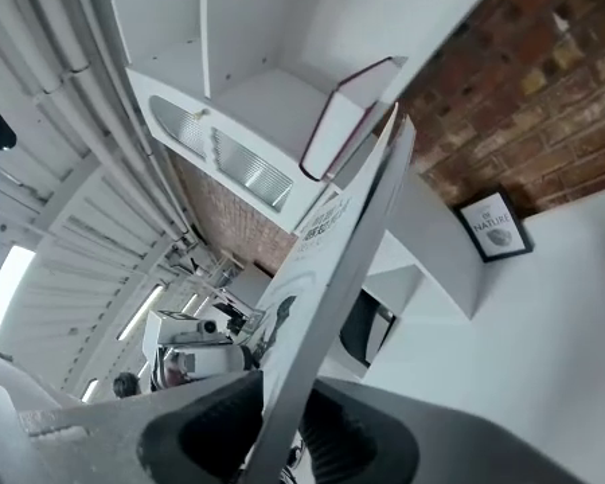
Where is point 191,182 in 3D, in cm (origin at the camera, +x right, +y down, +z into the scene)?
(-101.3, -58.6, 172.4)

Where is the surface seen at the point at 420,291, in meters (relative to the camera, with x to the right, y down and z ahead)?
(0.438, 0.169, 0.690)

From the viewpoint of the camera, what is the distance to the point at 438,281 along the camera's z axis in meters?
0.43

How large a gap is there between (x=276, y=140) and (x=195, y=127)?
265 millimetres

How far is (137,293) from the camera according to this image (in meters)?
2.50

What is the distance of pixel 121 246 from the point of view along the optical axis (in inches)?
78.92

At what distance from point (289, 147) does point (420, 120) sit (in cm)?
36.1

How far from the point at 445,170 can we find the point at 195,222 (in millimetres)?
3183

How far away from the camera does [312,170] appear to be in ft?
1.23

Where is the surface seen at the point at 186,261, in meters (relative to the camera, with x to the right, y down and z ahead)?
(-2.114, 0.309, 3.332)

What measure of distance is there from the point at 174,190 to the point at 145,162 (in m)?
0.55

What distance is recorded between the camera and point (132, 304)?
2.48 meters

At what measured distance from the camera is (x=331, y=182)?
1.344ft

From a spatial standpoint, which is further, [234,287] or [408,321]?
[234,287]

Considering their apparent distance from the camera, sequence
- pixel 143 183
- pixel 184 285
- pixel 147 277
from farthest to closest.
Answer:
pixel 184 285 > pixel 147 277 > pixel 143 183

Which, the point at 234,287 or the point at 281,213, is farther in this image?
the point at 234,287

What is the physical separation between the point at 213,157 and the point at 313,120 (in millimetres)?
302

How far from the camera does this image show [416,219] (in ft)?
1.50

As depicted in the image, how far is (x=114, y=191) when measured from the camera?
4.961 feet

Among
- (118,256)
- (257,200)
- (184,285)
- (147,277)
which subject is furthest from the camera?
(184,285)

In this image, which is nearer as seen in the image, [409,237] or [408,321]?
[409,237]

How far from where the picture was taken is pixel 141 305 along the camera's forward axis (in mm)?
2630

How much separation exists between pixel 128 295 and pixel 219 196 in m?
2.33
